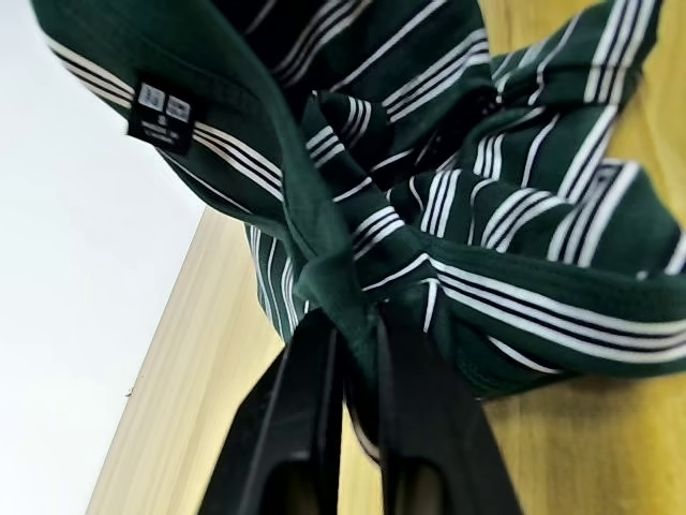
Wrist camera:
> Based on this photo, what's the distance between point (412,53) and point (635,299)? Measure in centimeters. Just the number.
10.8
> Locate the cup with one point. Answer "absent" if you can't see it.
absent
